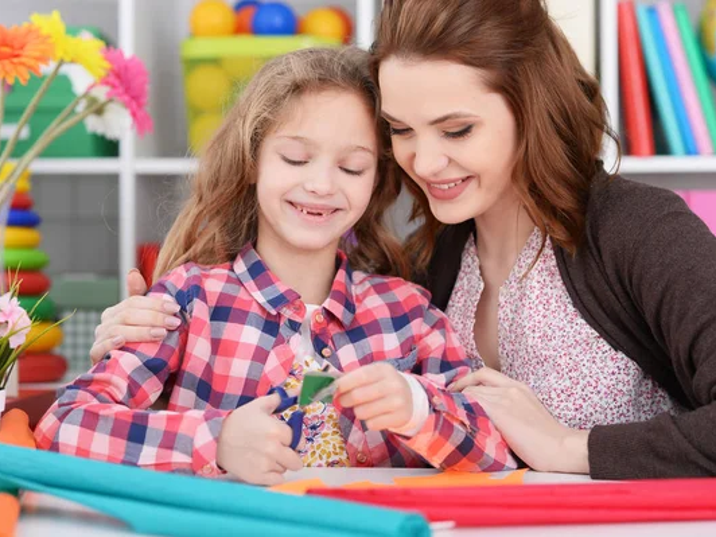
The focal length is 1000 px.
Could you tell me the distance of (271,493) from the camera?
31.3 inches

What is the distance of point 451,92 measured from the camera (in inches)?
50.2

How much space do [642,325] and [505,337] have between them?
0.69 ft

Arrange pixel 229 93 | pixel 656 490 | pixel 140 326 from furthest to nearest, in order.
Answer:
pixel 229 93 > pixel 140 326 > pixel 656 490

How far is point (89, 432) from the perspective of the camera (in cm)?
109

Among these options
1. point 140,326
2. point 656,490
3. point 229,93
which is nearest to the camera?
point 656,490

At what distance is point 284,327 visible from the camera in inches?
51.7

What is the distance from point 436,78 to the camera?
4.18 feet

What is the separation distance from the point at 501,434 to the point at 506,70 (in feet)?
1.54

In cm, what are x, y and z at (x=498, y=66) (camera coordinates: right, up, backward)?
(18, 26, -130)

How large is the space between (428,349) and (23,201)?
128cm

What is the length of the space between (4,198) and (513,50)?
2.81ft

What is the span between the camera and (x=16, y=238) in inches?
87.8

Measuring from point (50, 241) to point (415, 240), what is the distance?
151cm

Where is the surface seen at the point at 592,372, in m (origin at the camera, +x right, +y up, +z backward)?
(0.32, -0.14, -1.37)

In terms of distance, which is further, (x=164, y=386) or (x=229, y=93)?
(x=229, y=93)

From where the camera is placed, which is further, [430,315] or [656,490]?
[430,315]

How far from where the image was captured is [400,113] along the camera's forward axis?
50.7 inches

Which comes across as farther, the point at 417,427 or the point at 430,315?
the point at 430,315

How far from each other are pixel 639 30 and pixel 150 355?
1.53 metres

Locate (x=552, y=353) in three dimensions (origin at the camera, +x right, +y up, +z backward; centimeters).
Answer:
(27, -12, -140)

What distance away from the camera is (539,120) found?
1334 millimetres

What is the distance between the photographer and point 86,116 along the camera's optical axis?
182 cm
